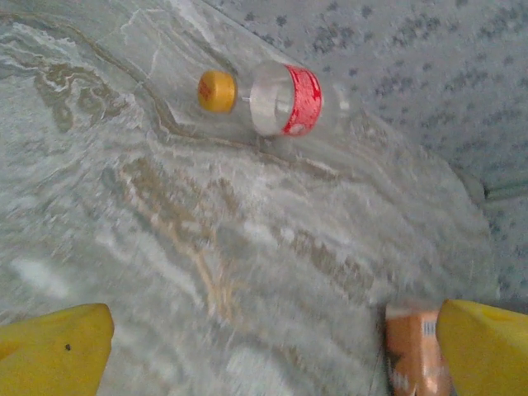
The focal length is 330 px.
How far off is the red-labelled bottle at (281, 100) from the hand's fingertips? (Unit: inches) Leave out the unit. 7.9
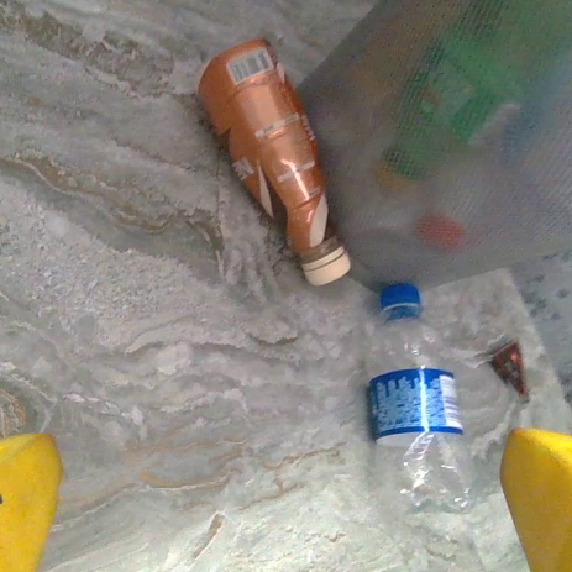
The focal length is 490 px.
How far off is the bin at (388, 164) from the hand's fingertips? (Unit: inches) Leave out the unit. 10.2
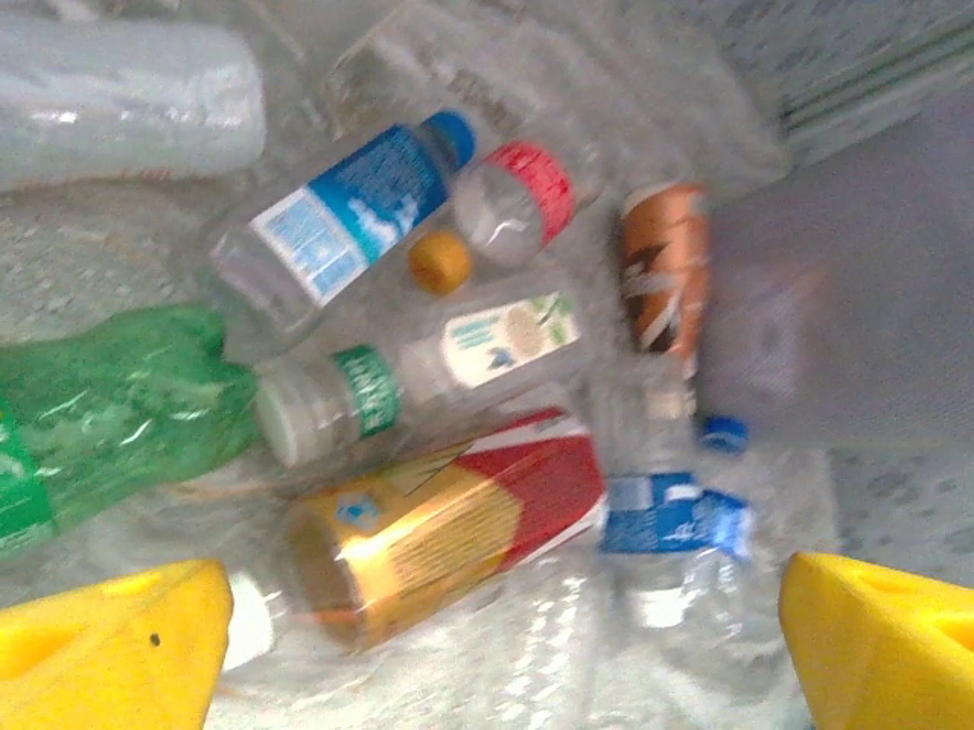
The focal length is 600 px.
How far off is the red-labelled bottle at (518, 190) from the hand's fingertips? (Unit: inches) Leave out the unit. 9.8
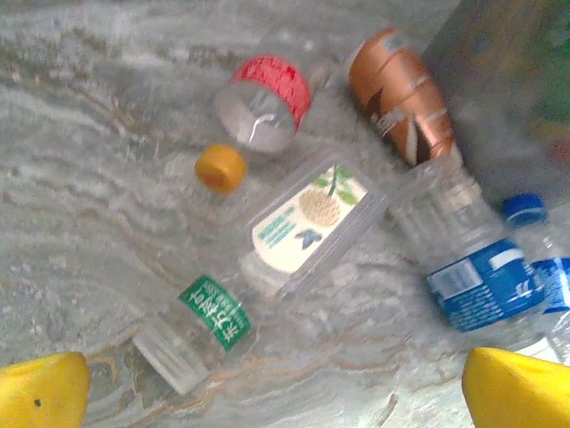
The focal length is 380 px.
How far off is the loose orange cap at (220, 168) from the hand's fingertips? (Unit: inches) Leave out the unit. 6.0
